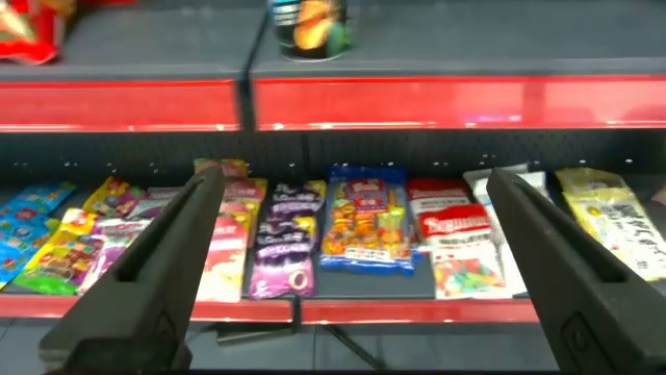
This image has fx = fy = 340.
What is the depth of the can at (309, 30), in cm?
27.0
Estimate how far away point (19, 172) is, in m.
0.76
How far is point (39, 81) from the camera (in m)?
0.27
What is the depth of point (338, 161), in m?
0.71
